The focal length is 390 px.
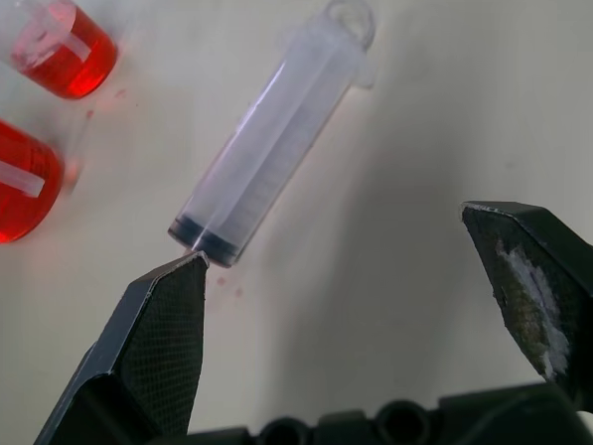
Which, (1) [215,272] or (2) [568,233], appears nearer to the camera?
(2) [568,233]

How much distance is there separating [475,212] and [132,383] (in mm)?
82

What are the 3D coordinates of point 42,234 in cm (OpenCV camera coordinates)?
(-15.5, 0.8, 23.7)

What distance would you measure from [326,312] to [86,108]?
22.2 cm

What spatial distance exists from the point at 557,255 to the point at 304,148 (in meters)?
0.144

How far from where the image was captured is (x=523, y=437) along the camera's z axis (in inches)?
1.70

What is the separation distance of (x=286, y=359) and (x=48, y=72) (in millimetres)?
250

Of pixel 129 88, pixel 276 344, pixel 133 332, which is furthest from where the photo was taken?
pixel 129 88

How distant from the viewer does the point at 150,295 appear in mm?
73

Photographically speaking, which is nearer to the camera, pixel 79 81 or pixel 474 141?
pixel 474 141

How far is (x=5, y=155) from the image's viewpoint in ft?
0.784

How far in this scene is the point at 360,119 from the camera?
0.196 m

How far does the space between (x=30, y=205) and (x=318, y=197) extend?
18.9cm

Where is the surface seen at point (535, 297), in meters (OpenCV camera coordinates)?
(0.044, 0.014, 0.071)

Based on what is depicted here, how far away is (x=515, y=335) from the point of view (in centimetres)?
8.1

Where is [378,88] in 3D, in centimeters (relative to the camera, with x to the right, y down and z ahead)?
(4.2, -6.8, 19.9)

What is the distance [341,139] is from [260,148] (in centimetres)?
4.0

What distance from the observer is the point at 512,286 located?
0.261 ft

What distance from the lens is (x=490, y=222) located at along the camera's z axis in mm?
86

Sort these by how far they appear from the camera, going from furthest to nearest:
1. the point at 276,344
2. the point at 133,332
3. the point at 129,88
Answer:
1. the point at 129,88
2. the point at 276,344
3. the point at 133,332

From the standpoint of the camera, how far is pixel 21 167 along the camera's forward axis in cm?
24.5

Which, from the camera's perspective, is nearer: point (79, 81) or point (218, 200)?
point (218, 200)

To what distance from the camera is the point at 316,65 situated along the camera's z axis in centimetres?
19.9
